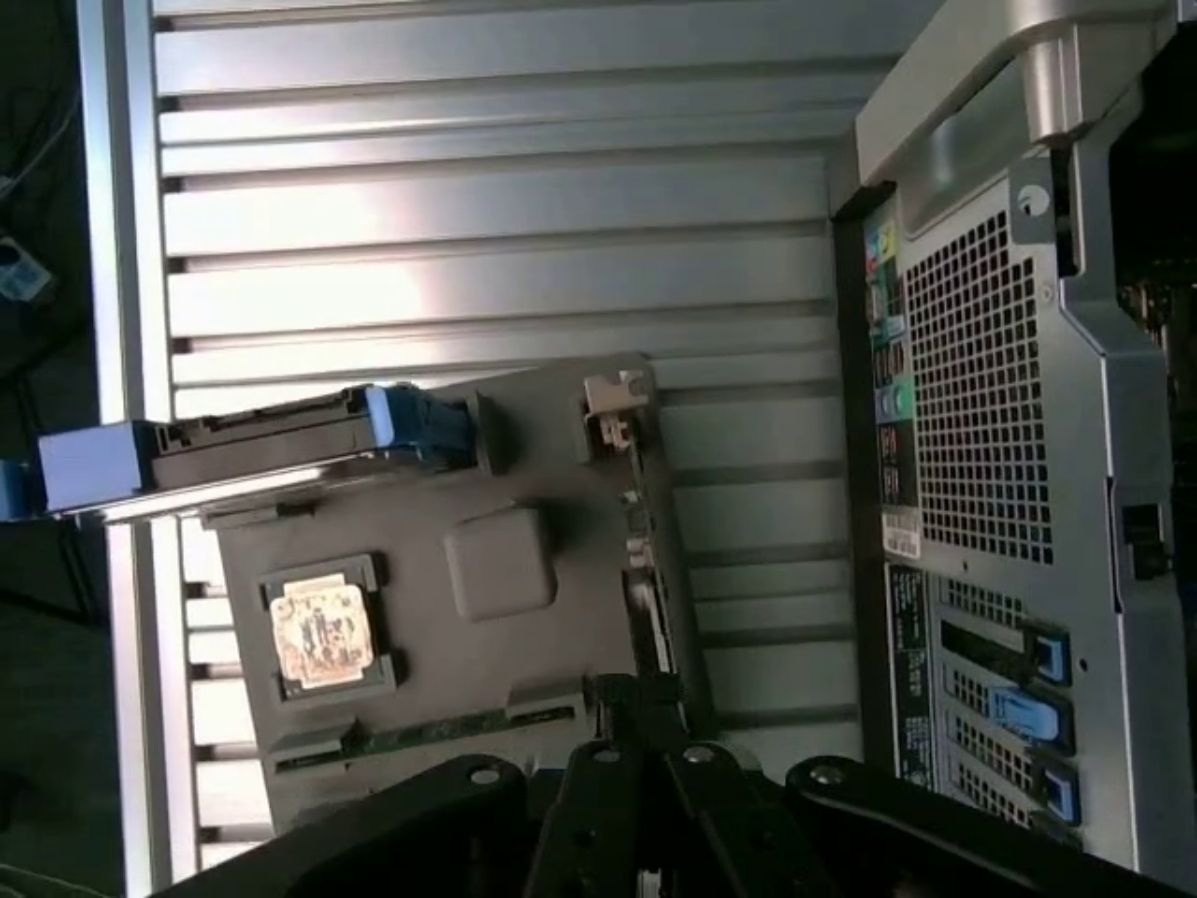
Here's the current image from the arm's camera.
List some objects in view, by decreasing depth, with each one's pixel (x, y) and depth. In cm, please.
- silver desktop computer case: [1010, 414]; 23.3 cm
- black and blue bracket: [100, 466]; 19.6 cm

